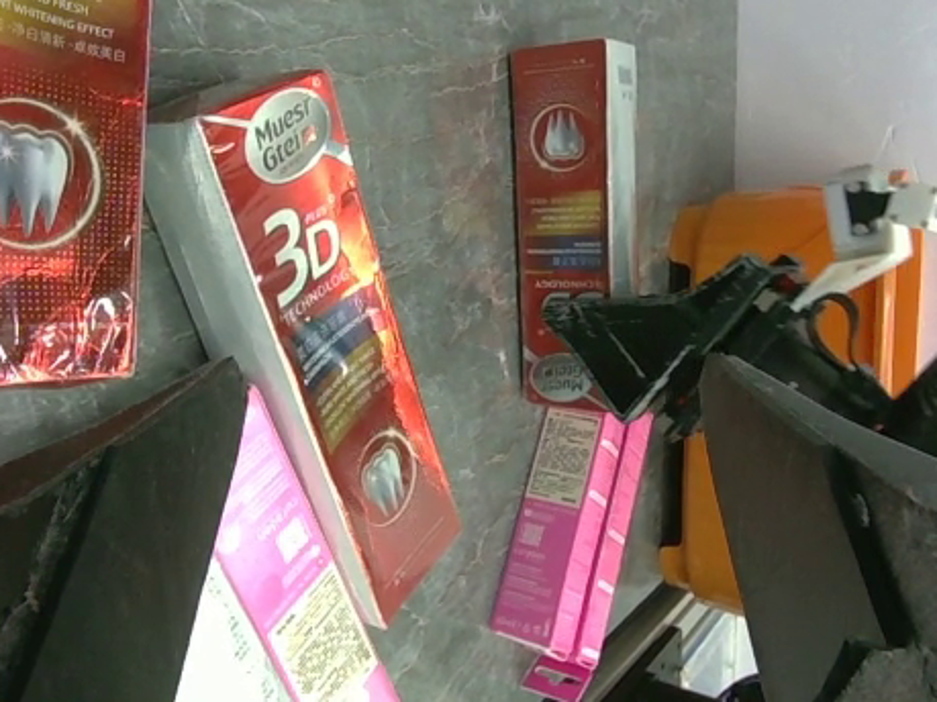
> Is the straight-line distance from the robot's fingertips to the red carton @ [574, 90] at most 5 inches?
No.
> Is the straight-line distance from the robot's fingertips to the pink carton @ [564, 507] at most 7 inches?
No.
